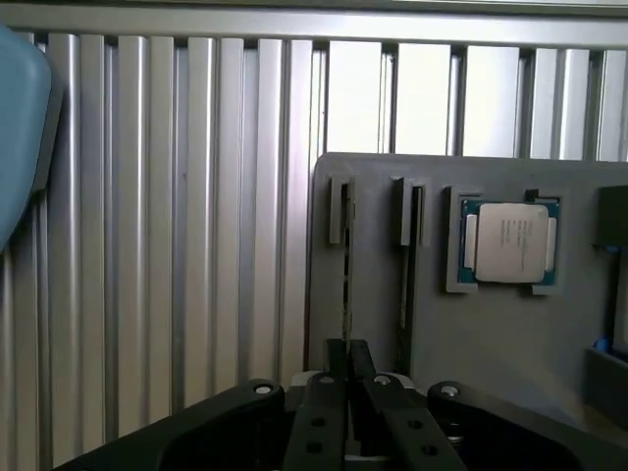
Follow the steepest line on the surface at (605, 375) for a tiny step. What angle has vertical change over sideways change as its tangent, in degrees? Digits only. 89
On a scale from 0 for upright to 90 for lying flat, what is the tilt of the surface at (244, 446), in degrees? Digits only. 50
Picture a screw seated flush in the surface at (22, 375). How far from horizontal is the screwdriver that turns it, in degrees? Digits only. 90
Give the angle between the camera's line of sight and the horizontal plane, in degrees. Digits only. 88
